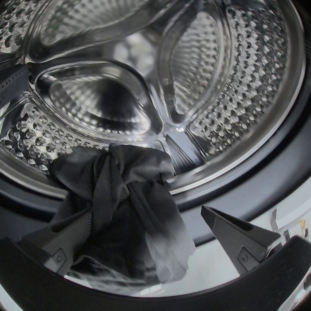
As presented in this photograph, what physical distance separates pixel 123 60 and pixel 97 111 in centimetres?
13.8

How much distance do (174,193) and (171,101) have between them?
0.785ft

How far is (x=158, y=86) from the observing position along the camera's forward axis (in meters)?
0.221

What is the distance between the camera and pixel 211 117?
27.5cm

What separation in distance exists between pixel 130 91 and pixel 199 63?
0.197 meters

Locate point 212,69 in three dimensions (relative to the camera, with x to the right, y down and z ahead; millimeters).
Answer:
(170, -252, 232)

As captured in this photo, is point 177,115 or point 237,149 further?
point 177,115

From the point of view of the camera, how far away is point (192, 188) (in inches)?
5.36

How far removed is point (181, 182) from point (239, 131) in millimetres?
203

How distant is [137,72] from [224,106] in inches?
9.27

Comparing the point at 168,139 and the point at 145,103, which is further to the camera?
the point at 168,139

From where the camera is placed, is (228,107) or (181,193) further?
(228,107)

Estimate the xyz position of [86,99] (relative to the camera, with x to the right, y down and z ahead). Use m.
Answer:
(-0.163, -0.134, 0.202)

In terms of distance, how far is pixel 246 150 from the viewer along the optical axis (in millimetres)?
119

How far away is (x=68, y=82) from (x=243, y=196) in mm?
377

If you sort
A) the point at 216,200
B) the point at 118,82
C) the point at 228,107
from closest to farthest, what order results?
1. the point at 216,200
2. the point at 118,82
3. the point at 228,107

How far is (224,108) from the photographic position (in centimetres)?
24.4

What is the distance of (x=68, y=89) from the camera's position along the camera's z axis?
170 millimetres

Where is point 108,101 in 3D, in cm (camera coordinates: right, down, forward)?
(-11.5, -13.6, 22.7)

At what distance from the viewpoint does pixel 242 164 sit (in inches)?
4.58

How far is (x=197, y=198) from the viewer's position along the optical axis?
128mm

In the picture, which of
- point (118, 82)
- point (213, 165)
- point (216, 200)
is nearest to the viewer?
point (216, 200)

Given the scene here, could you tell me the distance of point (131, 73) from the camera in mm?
179
